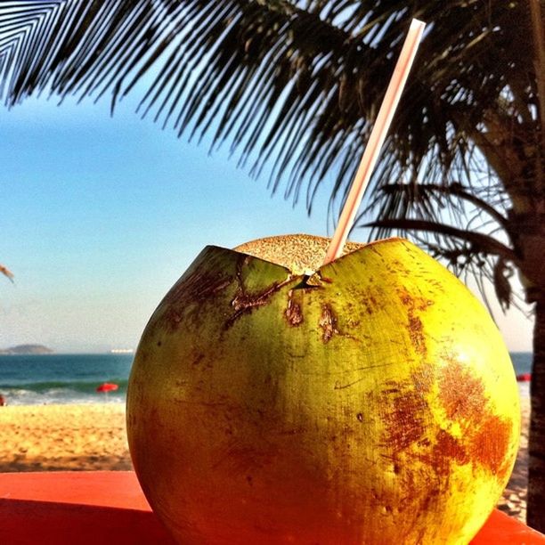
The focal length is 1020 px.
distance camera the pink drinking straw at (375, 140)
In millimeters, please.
It's roughly 474 mm from the lens.

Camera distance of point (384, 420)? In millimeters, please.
Roughly 429 mm.

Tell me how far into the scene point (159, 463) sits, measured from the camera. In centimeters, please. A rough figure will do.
Point (159, 463) sits about 46 cm away.

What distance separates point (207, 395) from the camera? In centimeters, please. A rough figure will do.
44 cm or so.

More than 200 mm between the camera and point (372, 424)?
yes

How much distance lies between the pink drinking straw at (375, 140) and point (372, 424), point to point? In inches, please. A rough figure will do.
Around 5 in.

